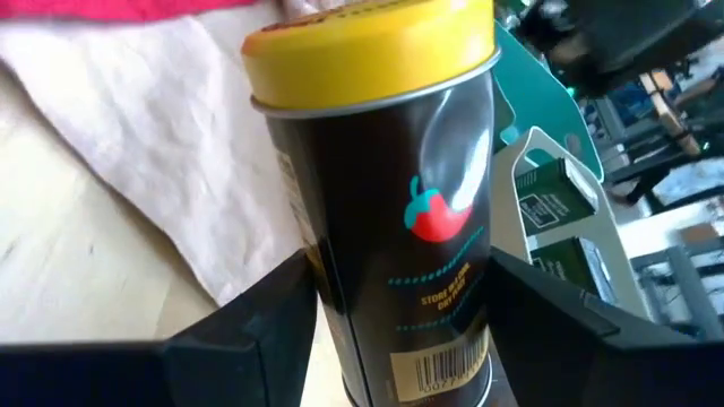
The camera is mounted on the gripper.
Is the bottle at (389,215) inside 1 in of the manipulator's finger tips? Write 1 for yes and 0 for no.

0

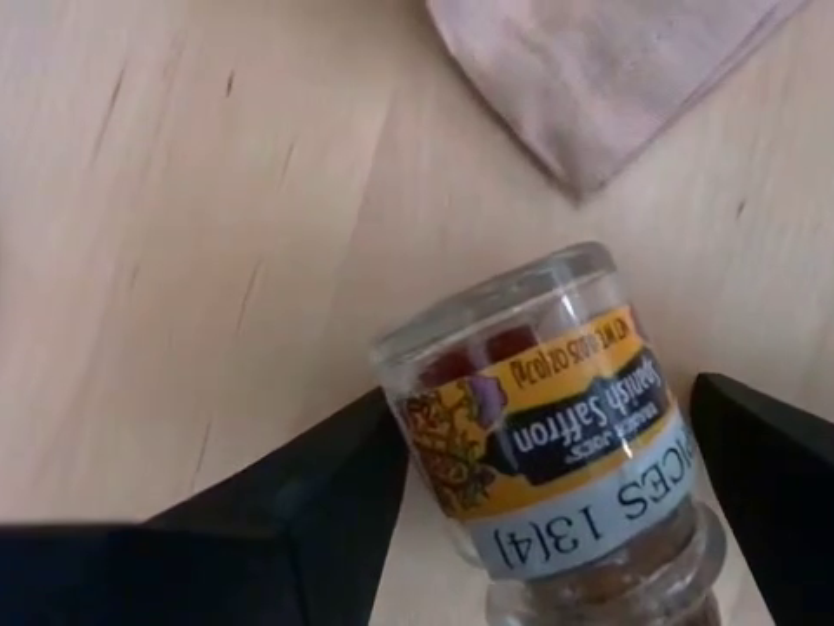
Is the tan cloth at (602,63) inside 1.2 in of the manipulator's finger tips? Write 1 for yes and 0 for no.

0

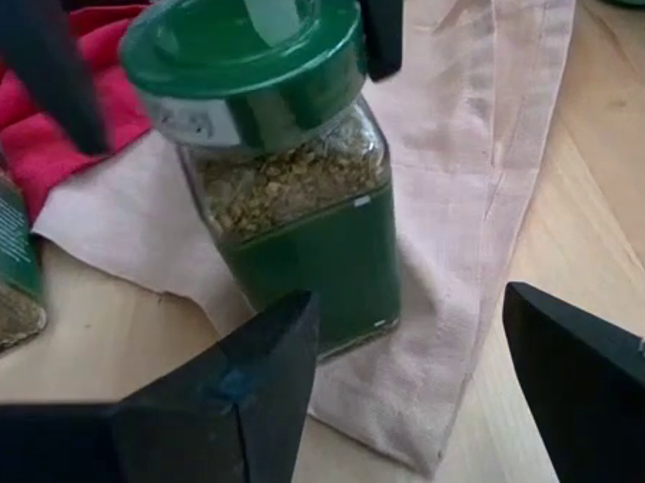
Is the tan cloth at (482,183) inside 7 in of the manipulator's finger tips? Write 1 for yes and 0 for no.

1

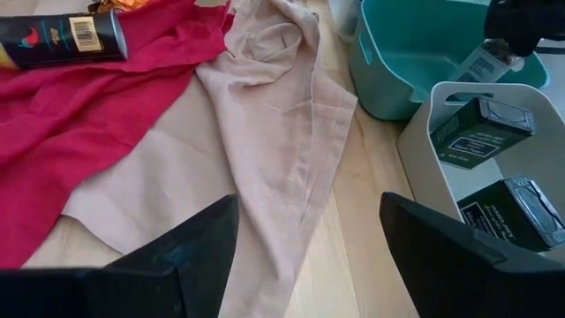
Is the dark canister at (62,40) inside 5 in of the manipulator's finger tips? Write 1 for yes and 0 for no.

0

